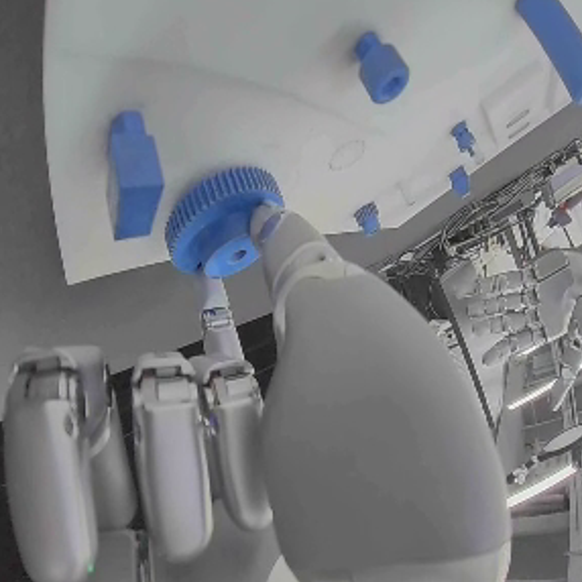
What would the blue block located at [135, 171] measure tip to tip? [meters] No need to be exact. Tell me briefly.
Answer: The real-world length of the blue block located at [135, 171] comes to approximately 0.03 meters.
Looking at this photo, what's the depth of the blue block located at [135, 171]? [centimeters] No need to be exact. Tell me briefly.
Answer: From the lens, the blue block located at [135, 171] is about 6 centimeters away.
